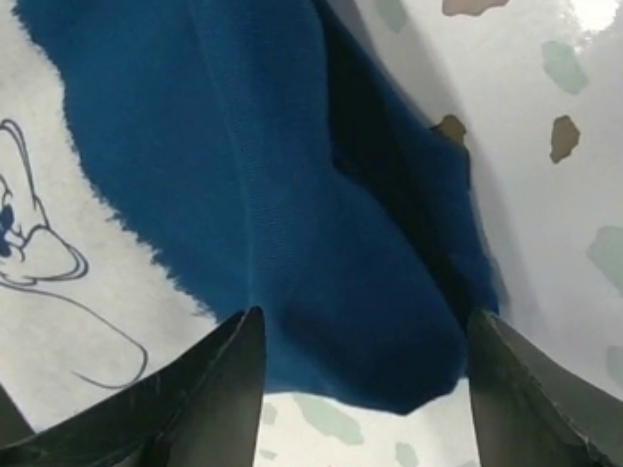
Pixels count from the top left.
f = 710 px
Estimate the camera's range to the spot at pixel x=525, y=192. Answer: 15.1 centimeters.
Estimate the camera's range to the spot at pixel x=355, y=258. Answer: 15.7 centimeters.
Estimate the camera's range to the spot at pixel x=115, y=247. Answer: 19.3 centimeters.
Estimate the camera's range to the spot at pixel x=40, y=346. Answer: 23.1 centimeters.
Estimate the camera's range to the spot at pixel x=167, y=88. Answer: 16.3 centimeters.
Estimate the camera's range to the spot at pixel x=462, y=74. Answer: 14.8 centimeters.
